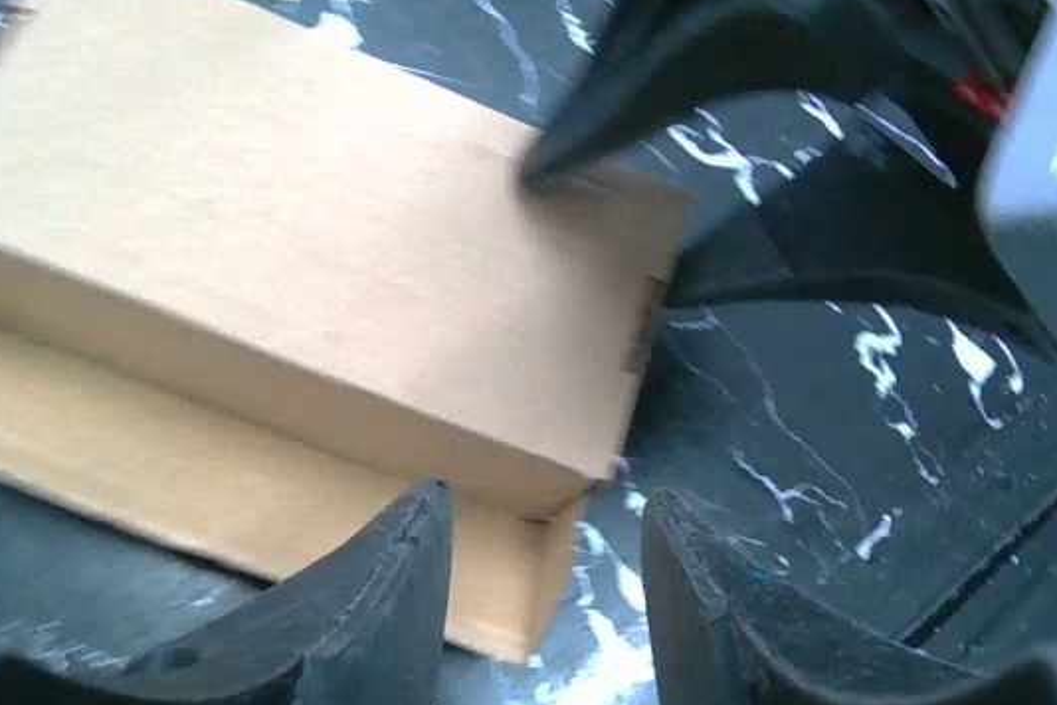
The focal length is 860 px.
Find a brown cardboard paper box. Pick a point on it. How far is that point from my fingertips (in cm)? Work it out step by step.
Where the fingertips would meet: at (542, 504), depth ≈ 14.9 cm
Brown cardboard paper box: at (224, 309), depth ≈ 20.4 cm
Ahead = object depth - fingertip depth = 20.4 - 14.9 = 5.5 cm
Right of the fingertips ≈ -7.7 cm
Down from the fingertips ≈ -4.0 cm
Straight-line distance = sqrt(ahead^2 + right^2 + down^2) = sqrt(5.5^2 + (-7.7)^2 + (-4.0)^2) = 10.3 cm
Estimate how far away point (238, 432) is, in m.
0.239
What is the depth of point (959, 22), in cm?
13.6
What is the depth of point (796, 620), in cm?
8.8
